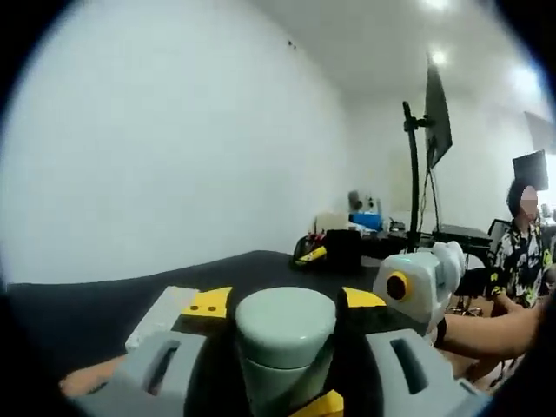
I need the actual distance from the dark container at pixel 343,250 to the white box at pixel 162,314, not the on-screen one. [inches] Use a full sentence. In the real scene, the dark container at pixel 343,250 and the white box at pixel 162,314 are separated by 20.9 inches, point to point.
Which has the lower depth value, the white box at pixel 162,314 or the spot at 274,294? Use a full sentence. Of the white box at pixel 162,314 and the spot at 274,294, nearest the camera position is the spot at 274,294.
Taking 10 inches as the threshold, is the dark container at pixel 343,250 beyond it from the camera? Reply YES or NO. YES
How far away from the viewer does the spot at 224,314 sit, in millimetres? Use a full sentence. Measured from the camera, the spot at 224,314 is 77 millimetres away.
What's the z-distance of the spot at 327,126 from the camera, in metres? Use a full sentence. The camera is separated from the spot at 327,126 by 1.549 metres.
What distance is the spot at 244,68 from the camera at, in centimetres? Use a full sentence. The estimated depth of the spot at 244,68 from the camera is 73.9 centimetres.
